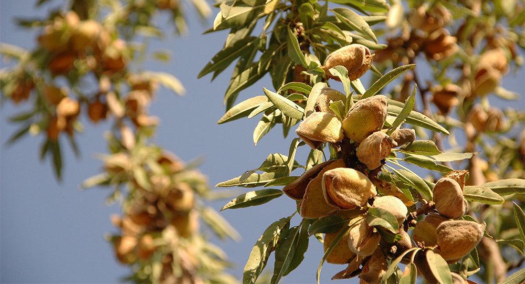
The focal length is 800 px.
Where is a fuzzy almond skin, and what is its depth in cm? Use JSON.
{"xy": [347, 188], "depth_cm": 47.0}
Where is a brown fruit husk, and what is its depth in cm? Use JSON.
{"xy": [316, 196], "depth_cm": 48.9}
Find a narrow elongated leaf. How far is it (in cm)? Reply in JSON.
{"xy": [253, 198], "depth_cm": 55.8}
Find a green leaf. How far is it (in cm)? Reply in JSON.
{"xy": [250, 180], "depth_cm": 53.5}
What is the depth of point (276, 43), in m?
0.618
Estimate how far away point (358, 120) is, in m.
0.485
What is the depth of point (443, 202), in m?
0.487
